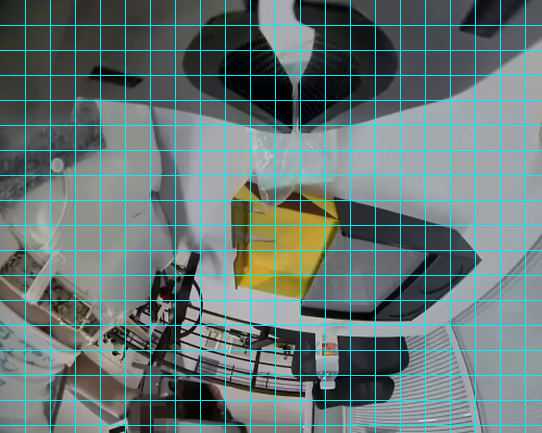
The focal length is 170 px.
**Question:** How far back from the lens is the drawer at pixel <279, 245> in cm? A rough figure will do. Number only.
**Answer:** 29

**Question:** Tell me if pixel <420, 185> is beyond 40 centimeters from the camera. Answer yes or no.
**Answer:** No

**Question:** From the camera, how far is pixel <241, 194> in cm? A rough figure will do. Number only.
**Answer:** 20

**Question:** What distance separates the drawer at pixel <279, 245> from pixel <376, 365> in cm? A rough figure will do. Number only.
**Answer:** 78

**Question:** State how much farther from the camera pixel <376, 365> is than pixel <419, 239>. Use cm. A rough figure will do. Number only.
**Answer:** 34

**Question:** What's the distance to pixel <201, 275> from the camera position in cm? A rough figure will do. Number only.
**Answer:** 40

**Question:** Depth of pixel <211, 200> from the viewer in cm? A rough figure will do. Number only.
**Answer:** 27

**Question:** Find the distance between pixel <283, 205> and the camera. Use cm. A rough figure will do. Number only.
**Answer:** 19

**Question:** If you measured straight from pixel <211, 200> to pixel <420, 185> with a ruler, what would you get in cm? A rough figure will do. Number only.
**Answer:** 31

